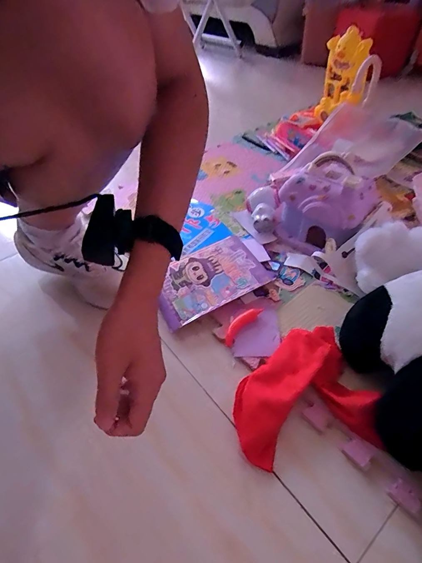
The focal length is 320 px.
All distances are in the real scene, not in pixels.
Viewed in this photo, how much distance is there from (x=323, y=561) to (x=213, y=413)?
20.5 centimetres

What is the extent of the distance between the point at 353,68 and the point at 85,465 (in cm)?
116.1

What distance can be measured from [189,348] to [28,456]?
273 mm

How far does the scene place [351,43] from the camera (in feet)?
3.024

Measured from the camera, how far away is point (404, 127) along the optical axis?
0.865 m

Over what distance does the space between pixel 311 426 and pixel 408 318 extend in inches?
7.82

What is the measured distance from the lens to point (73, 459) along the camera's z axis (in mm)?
442

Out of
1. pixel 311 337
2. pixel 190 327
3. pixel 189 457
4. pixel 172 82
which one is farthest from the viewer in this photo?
pixel 190 327

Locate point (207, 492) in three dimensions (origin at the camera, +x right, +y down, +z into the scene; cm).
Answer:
(-0.5, 27.5, 41.3)

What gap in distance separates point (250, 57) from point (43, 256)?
2.155 m

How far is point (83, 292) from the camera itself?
2.009 feet

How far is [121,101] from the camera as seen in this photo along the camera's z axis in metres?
0.254

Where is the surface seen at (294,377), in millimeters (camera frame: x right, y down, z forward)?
(123, 142, 469)

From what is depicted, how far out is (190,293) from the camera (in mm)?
596

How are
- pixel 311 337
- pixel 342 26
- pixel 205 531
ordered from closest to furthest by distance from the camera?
pixel 205 531, pixel 311 337, pixel 342 26

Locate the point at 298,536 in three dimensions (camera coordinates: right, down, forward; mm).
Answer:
(103, 300, 372)

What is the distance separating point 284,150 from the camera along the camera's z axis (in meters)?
1.039

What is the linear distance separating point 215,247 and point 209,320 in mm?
170

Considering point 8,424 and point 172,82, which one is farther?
point 8,424

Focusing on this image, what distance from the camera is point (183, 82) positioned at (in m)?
0.340

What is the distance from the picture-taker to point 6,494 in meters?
0.408

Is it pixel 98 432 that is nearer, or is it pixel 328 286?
pixel 98 432

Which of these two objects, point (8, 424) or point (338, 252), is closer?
point (8, 424)
